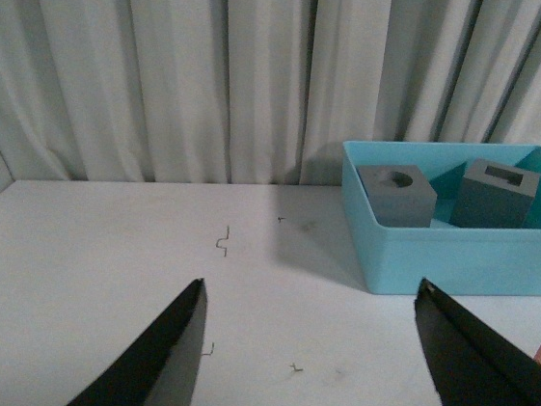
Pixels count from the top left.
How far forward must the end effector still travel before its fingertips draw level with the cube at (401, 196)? 35.0 centimetres.
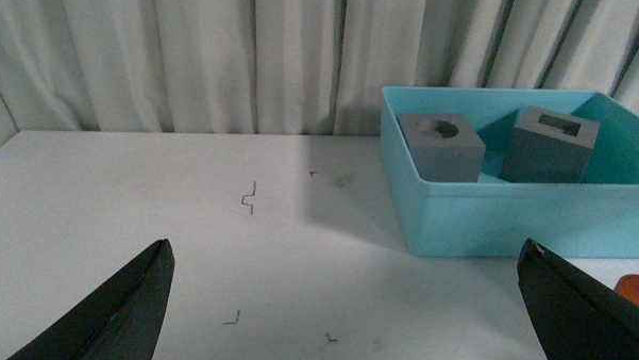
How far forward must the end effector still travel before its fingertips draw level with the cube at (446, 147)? 35.0 centimetres.
